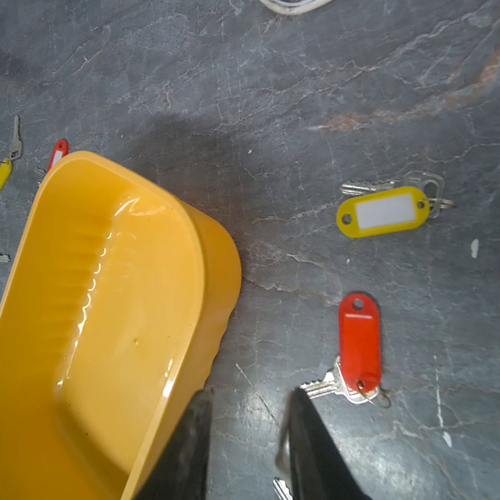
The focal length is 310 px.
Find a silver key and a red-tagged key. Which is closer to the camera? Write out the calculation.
Silver key: pixel (16, 146), depth ≈ 37.4 cm
Red-tagged key: pixel (359, 311), depth ≈ 17.9 cm
Comparison: 17.9 < 37.4
Closer to the camera: red-tagged key
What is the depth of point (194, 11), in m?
0.26
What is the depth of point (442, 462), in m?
0.16
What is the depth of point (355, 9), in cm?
20.0
